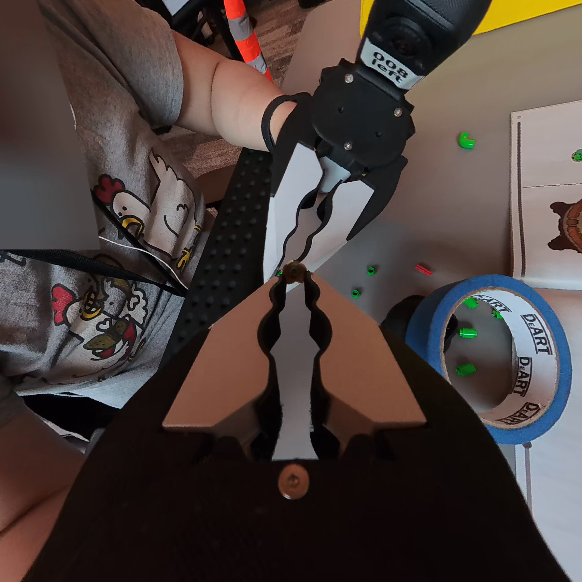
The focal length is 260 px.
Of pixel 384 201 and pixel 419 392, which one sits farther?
pixel 384 201

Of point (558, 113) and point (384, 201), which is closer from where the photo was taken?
point (384, 201)

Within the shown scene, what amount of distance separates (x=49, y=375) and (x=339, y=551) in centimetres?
33.9

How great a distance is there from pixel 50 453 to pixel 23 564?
7.3 cm

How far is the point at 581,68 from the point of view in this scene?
10.05 inches

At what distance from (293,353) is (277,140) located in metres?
0.181

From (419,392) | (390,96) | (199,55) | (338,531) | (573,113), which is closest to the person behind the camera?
(338,531)

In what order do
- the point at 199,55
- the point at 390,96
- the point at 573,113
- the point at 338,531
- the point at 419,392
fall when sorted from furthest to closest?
the point at 199,55
the point at 573,113
the point at 390,96
the point at 419,392
the point at 338,531

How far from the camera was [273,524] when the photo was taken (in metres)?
0.044

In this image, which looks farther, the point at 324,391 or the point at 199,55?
the point at 199,55

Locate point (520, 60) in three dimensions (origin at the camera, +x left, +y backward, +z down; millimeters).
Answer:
(-253, -288, -252)

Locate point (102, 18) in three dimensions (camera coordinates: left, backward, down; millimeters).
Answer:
(192, -284, -278)

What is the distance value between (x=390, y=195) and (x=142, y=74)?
33.4cm

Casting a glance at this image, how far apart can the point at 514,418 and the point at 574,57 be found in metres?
0.364

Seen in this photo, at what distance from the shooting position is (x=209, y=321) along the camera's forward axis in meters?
0.290

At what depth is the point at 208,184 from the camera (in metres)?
0.603

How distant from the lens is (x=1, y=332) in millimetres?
222

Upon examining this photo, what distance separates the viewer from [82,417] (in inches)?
19.52

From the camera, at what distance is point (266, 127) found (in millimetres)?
299

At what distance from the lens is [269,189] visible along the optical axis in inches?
13.40

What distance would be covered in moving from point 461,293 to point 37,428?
352 millimetres

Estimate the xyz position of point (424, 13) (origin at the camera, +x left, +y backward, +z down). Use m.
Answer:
(-0.053, -0.106, -0.110)

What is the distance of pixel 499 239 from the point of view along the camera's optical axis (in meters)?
0.223
